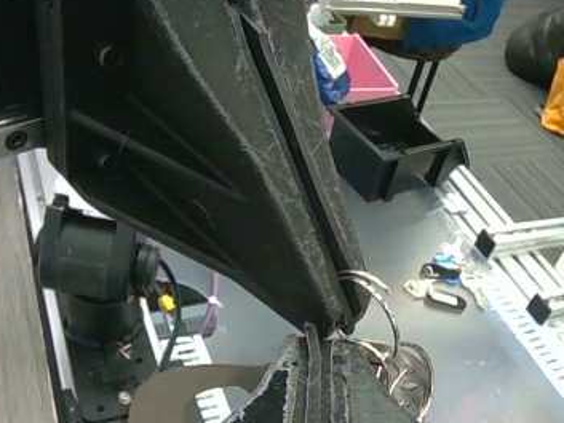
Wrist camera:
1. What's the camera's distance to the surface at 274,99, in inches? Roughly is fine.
Around 5 inches.
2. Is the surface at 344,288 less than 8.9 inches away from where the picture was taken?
Yes.
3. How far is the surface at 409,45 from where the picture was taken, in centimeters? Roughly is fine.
Around 158 centimeters.
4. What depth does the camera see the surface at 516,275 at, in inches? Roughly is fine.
Around 29 inches.
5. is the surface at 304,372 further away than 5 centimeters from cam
Yes.
